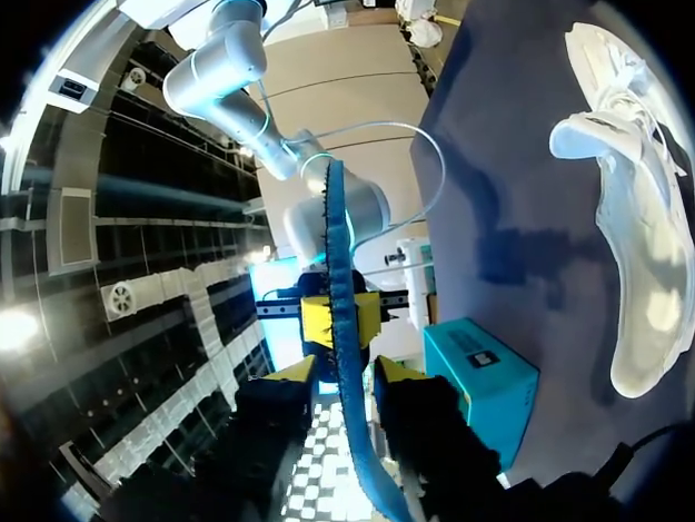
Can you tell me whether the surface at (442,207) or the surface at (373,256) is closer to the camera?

It looks like the surface at (442,207) is nearer.

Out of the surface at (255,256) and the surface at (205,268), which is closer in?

The surface at (205,268) is the nearer one.

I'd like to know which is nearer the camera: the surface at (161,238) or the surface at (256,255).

The closer one is the surface at (161,238).

